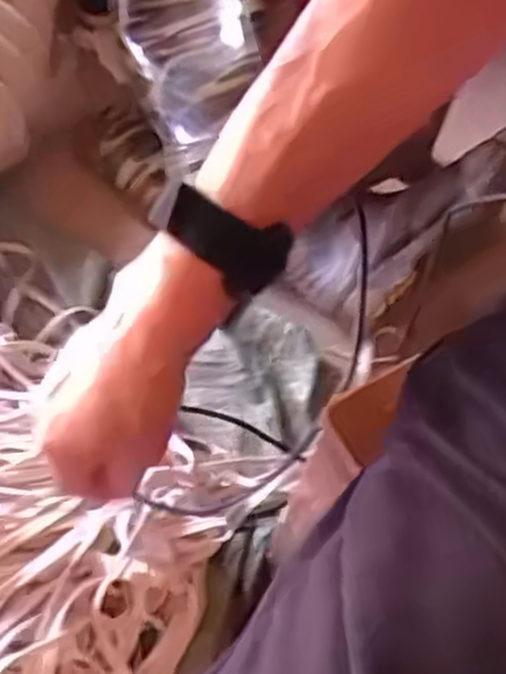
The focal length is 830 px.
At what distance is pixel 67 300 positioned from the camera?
31.39 inches

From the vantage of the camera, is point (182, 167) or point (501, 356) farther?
point (182, 167)

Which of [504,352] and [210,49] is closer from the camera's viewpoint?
[504,352]

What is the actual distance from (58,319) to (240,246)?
1.387ft

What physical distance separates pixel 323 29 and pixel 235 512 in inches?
17.33

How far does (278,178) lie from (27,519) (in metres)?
0.31

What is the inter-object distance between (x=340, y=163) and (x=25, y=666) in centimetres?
37.7

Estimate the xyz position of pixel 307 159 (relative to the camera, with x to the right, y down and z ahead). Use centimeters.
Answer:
(2.0, -6.8, 32.9)

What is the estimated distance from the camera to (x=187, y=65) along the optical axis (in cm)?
81.8

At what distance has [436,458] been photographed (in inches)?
11.67

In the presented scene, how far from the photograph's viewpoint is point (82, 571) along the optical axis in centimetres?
52.8

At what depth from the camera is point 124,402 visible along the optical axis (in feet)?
1.16

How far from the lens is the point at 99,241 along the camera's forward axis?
83.5 cm

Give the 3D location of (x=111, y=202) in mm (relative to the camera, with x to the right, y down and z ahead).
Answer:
(-141, -133, 823)

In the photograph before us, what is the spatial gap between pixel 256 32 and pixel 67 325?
333 mm

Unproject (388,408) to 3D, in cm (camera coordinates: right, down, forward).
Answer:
(6.6, 3.6, 41.5)

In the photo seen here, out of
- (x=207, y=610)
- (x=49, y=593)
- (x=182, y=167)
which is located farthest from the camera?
(x=182, y=167)

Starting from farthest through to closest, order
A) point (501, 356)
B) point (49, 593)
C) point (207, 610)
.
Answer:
1. point (207, 610)
2. point (49, 593)
3. point (501, 356)

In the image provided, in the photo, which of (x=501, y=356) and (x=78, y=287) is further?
(x=78, y=287)

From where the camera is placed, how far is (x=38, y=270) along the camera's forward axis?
783 mm

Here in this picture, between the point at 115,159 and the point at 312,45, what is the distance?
50.8 centimetres

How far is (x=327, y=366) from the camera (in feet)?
2.48

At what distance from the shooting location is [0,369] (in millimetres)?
627
